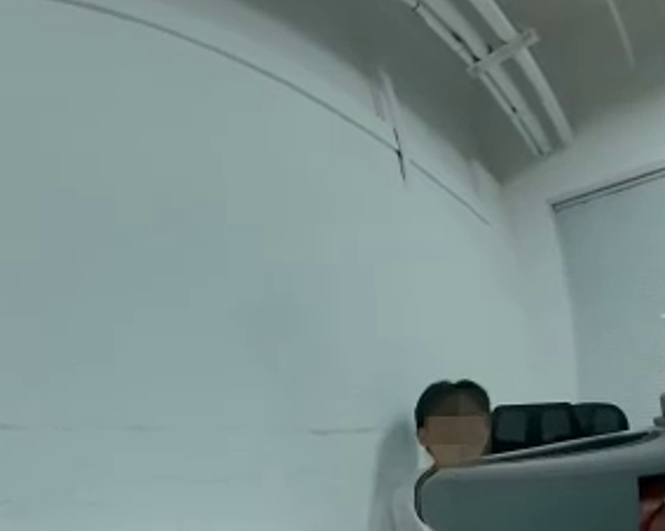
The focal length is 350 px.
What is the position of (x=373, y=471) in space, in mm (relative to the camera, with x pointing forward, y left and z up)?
(956, -155, -579)

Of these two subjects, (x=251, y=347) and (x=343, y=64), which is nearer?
(x=251, y=347)

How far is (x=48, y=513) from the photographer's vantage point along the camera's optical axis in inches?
13.73

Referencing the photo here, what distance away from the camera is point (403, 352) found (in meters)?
1.201

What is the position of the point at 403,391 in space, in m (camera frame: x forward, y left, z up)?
(1.149, -0.246, -0.393)

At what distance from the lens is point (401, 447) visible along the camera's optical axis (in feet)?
3.543

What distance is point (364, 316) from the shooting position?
42.95 inches

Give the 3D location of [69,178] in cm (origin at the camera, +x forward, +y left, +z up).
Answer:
(57.9, 48.8, 20.4)

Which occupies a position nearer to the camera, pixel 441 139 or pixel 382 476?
pixel 382 476

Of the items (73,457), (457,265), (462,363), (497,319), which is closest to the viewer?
(73,457)

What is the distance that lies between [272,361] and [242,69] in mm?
888

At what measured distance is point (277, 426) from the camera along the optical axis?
2.467 ft

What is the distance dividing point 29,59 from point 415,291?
133.1cm

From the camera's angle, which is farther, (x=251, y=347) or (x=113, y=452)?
(x=251, y=347)

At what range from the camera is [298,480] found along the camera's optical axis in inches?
29.55

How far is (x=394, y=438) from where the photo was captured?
1061mm

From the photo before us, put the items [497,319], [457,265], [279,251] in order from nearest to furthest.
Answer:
[279,251]
[457,265]
[497,319]

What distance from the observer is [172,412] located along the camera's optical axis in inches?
22.89

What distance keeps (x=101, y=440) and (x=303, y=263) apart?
666mm

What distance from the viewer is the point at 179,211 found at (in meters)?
0.741

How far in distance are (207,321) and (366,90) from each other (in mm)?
1399

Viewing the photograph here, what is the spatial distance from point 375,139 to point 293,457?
1.222 m

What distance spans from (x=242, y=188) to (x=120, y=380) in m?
0.563
